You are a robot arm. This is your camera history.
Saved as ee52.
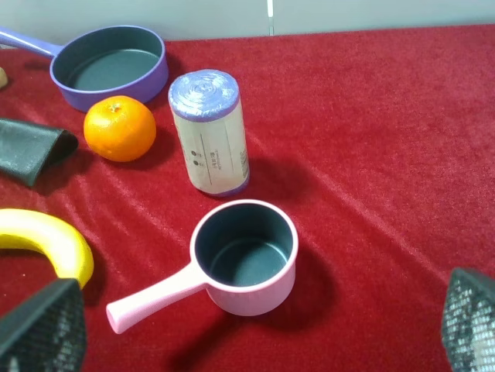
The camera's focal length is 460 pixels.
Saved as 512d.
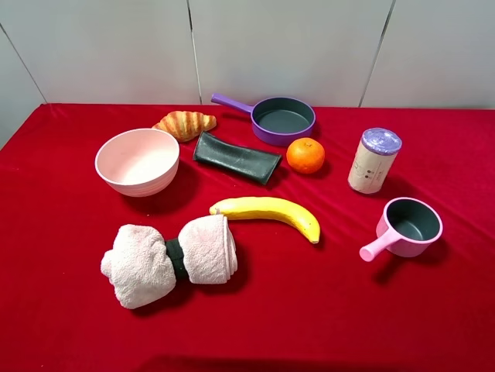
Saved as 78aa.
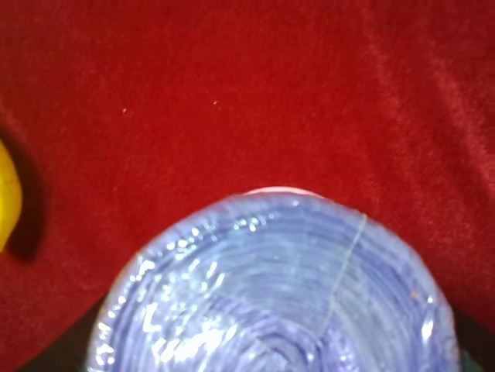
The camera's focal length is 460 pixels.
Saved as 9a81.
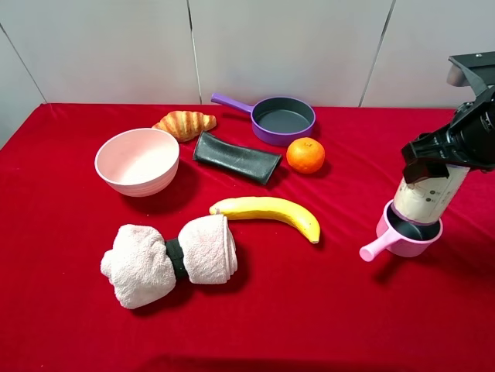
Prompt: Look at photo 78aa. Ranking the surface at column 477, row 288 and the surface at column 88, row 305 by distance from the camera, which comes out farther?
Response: The surface at column 477, row 288

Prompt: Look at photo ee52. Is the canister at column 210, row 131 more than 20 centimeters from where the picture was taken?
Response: Yes

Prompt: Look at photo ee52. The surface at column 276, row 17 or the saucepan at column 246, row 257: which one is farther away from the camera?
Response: The surface at column 276, row 17

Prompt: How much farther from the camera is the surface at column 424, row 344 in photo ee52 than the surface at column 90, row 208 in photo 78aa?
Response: 10.2 centimeters

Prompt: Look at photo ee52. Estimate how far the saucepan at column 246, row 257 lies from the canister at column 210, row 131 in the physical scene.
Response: 11.7 centimeters

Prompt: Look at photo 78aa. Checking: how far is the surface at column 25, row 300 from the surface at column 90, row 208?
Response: 6.4 centimeters

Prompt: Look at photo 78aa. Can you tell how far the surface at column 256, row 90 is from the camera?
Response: 25.9 centimeters

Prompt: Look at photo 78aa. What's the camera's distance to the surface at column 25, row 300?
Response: 26.4 centimeters

